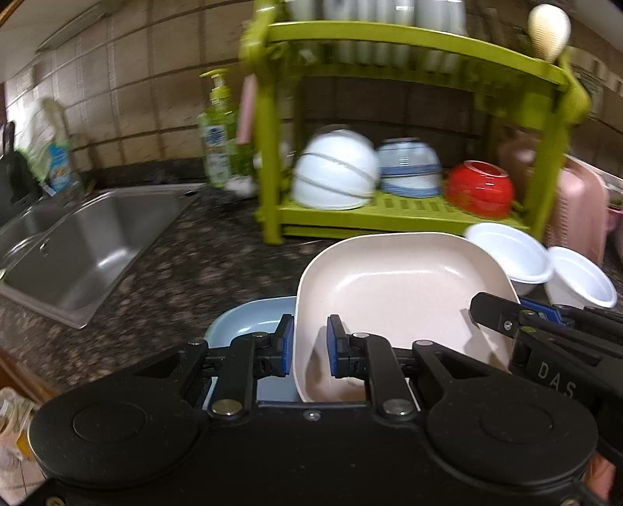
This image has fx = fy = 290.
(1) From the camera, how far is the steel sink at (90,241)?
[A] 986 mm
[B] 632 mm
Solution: B
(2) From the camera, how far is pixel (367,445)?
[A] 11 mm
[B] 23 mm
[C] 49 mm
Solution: C
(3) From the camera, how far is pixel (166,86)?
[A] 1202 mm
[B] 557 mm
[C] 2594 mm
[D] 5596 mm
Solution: B
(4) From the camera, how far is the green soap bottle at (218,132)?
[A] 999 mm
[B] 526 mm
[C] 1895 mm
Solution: B
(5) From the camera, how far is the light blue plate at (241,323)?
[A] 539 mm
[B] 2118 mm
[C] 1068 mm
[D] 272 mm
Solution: D
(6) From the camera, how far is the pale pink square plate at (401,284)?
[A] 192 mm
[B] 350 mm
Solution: A
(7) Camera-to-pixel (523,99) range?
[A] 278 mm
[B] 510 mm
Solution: A
